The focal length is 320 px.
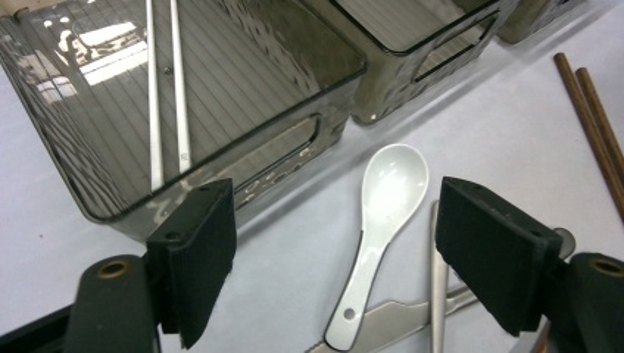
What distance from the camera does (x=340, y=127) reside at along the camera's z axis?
0.707ft

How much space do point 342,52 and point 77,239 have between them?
19.7 centimetres

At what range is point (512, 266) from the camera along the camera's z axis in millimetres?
70

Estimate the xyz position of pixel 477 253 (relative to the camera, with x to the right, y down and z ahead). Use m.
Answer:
(0.043, 0.020, 0.081)

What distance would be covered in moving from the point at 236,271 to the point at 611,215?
271mm

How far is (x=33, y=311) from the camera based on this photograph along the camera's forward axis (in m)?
0.176

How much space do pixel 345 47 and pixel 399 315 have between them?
0.526 ft

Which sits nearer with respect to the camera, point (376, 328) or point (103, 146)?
point (376, 328)

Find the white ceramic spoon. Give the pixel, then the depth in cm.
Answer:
(381,227), 20.2 cm

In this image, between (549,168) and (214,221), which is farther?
(549,168)

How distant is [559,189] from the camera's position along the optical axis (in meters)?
0.239

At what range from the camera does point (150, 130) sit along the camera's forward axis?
0.225 m

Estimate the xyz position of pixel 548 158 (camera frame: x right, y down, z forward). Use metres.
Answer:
(0.189, -0.014, 0.250)

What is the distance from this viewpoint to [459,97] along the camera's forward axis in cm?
26.8

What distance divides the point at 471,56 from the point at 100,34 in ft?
1.028

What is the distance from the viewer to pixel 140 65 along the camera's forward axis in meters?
0.253

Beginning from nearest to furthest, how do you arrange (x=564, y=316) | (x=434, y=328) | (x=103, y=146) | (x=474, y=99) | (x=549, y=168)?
(x=564, y=316) < (x=434, y=328) < (x=103, y=146) < (x=549, y=168) < (x=474, y=99)

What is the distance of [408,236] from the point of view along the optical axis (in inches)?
8.37
